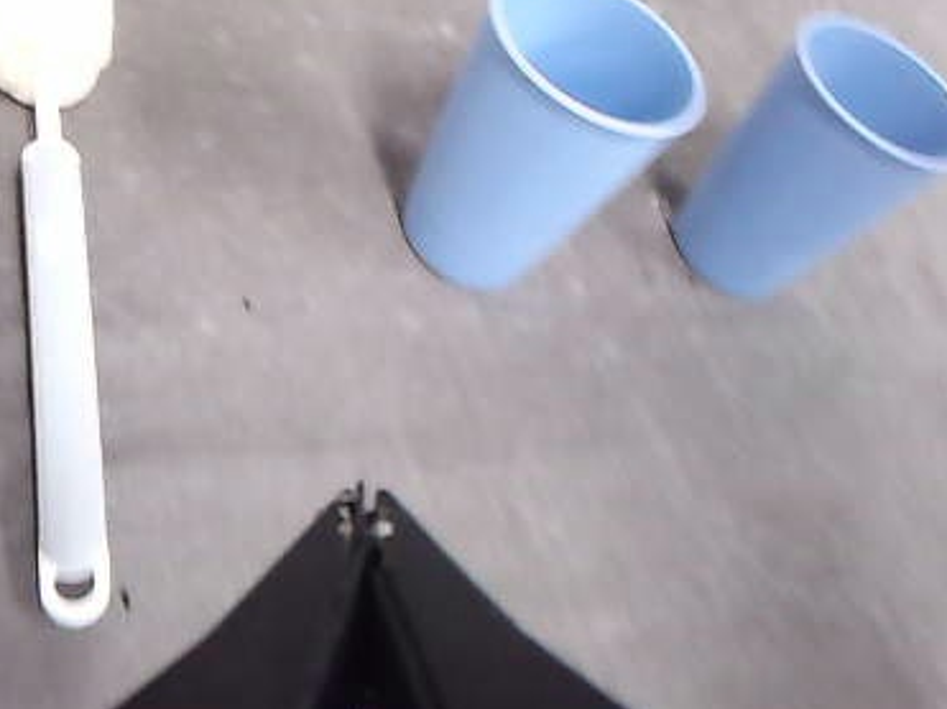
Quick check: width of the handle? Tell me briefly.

Around 1.8 centimeters across.

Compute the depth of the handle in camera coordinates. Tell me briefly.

It's 32.5 centimeters away.

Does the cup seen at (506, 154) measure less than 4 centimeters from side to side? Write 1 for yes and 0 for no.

0

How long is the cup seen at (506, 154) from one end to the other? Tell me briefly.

About 12.1 centimeters, I think.

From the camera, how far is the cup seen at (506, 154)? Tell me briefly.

Approximately 40.0 centimeters.

